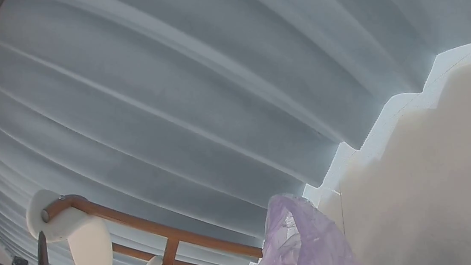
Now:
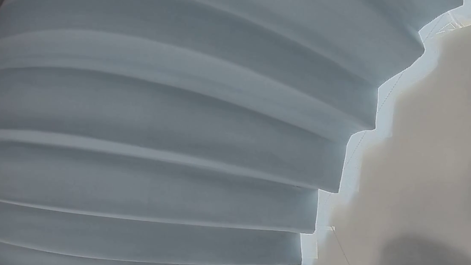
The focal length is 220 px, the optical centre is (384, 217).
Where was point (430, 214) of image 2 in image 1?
[457, 204]
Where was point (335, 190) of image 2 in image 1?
[357, 147]
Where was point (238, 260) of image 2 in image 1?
[230, 191]
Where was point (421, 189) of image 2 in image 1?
[455, 172]
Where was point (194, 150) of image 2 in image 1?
[220, 50]
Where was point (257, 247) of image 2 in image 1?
[255, 184]
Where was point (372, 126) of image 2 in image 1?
[419, 91]
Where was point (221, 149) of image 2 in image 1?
[250, 59]
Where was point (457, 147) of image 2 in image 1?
out of view
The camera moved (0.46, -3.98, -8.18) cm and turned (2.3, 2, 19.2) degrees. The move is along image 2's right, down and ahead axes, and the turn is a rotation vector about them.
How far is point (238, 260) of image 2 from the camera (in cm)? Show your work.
Same point in image 1: (230, 191)
Lens distortion: too large to triangulate
Estimated depth: about 65.5 cm
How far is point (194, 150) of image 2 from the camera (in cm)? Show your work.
Same point in image 1: (220, 50)
Lens distortion: too large to triangulate
Estimated depth: about 37.2 cm
